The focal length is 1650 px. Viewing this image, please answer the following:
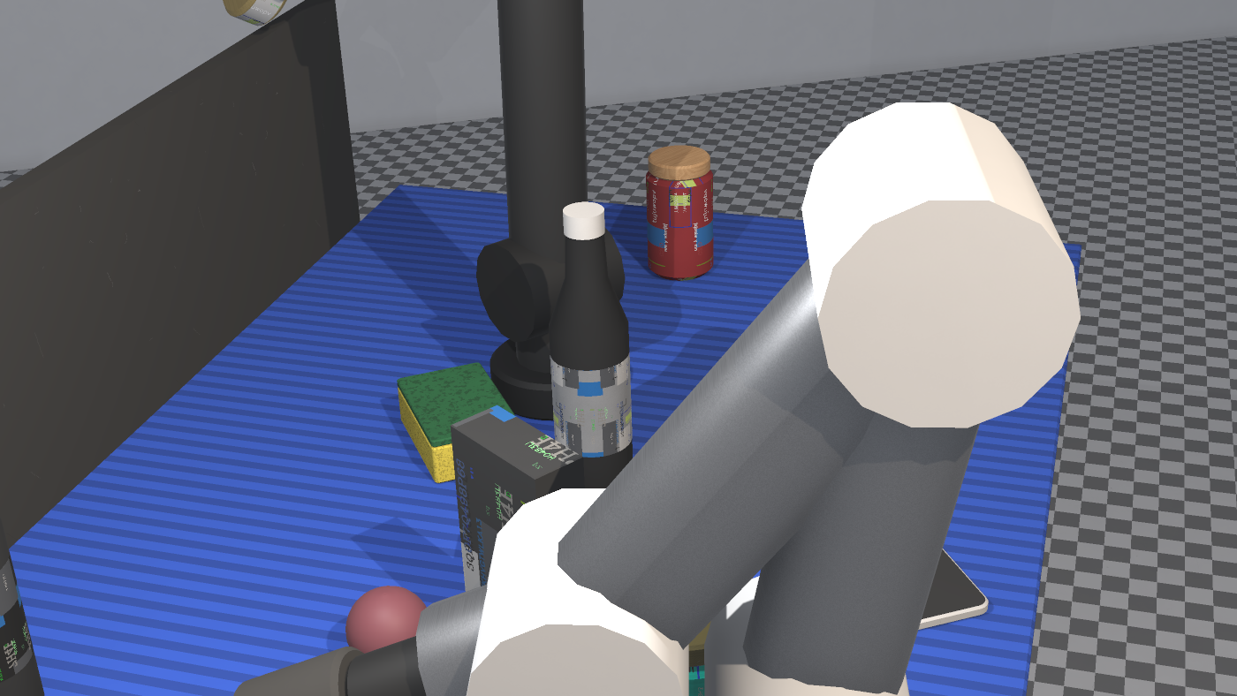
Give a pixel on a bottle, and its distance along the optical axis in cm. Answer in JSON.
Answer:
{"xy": [590, 353], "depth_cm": 121.2}

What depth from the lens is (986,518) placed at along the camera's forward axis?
1.235 m

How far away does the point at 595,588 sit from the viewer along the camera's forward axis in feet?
2.457

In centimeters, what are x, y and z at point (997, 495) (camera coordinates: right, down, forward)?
(29.1, 11.3, 126.2)

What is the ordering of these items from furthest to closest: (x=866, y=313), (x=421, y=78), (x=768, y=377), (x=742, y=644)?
1. (x=421, y=78)
2. (x=742, y=644)
3. (x=768, y=377)
4. (x=866, y=313)

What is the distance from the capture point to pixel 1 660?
3.386 feet

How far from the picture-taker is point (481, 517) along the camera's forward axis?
40.81 inches

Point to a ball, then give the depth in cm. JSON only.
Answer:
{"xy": [383, 617], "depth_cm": 106.6}

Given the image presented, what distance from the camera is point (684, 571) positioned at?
28.81 inches

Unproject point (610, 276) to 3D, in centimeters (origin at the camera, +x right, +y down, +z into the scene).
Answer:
(-0.7, -5.9, 136.3)

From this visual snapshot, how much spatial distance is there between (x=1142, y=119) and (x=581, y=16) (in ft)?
12.094

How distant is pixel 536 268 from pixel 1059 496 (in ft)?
6.103

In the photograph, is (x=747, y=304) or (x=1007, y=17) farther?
(x=1007, y=17)

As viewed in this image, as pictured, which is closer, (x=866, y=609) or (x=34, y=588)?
(x=866, y=609)

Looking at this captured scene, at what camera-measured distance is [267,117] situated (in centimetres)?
167.4

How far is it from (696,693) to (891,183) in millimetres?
380

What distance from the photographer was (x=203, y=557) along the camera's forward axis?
1.221 meters

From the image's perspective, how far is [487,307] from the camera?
138.5 cm

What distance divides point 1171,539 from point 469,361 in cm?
174.7
